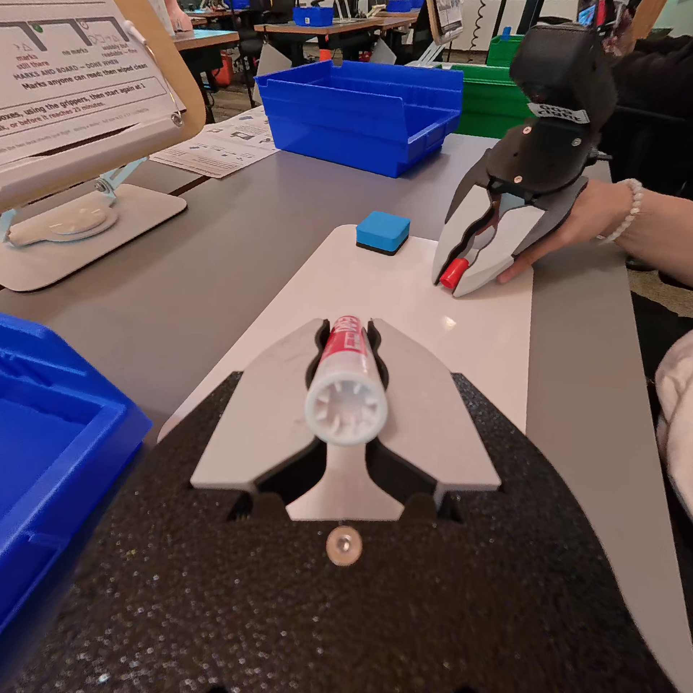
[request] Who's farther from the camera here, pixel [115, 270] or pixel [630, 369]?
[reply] Pixel [115, 270].
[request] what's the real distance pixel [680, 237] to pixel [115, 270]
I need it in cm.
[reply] Approx. 59.0 centimeters.
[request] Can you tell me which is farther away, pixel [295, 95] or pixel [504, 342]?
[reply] Pixel [295, 95].
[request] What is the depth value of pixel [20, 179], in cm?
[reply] Approx. 22.7 centimeters.
